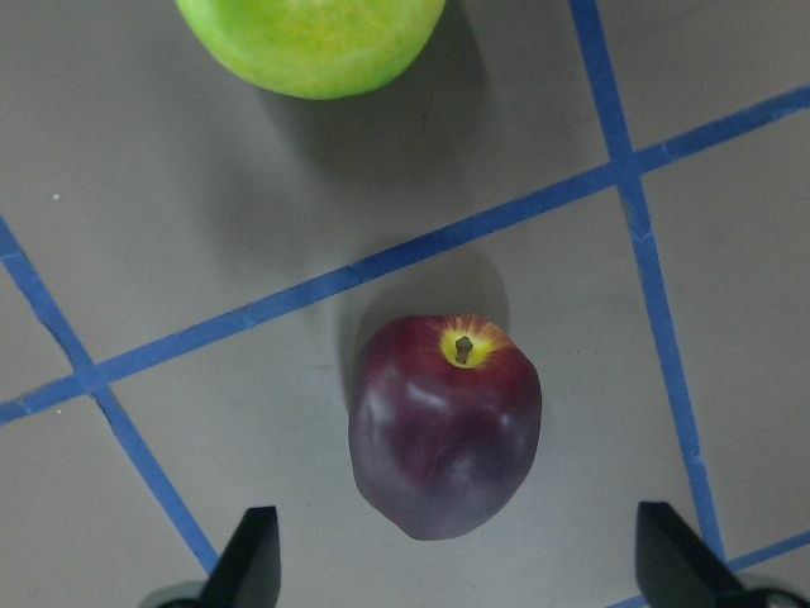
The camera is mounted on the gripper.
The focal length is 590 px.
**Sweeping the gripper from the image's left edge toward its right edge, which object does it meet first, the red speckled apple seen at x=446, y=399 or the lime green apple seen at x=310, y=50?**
the lime green apple

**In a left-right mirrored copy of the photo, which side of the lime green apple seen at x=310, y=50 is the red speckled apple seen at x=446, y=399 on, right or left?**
left

